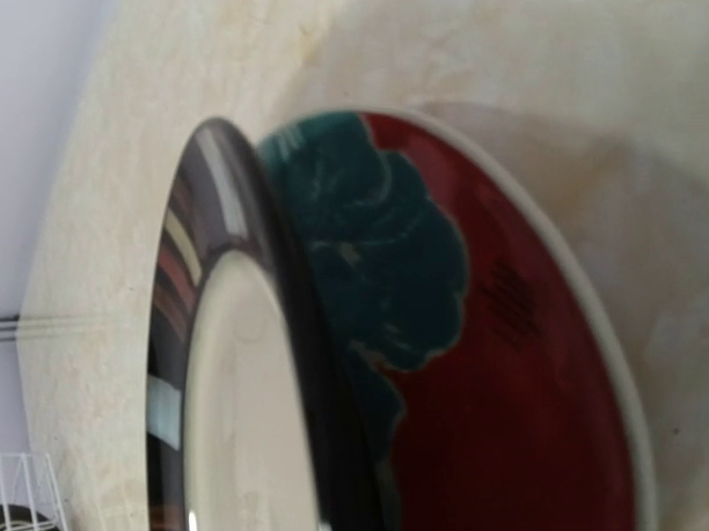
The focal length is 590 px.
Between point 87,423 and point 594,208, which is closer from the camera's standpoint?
point 594,208

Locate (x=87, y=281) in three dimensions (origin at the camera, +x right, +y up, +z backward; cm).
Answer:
(-23.8, -1.5, -49.9)

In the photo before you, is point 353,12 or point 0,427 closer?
point 353,12

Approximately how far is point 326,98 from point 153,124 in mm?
188

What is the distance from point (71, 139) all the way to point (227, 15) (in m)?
0.350

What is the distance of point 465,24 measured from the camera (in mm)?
163

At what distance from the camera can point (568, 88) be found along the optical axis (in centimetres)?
13.8

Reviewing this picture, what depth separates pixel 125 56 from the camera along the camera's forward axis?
0.409 metres

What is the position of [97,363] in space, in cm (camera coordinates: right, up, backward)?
(-22.2, -8.5, -48.3)

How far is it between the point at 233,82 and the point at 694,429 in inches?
9.42

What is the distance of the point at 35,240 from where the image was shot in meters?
0.769

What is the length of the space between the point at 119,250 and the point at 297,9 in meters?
0.259

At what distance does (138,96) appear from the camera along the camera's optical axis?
384 mm

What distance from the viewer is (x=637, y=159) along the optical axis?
0.124 m

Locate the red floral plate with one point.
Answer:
(504, 368)

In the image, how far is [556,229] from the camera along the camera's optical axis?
141 mm

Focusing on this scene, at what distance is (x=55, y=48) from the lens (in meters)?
0.491

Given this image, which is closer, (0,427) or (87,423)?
(87,423)
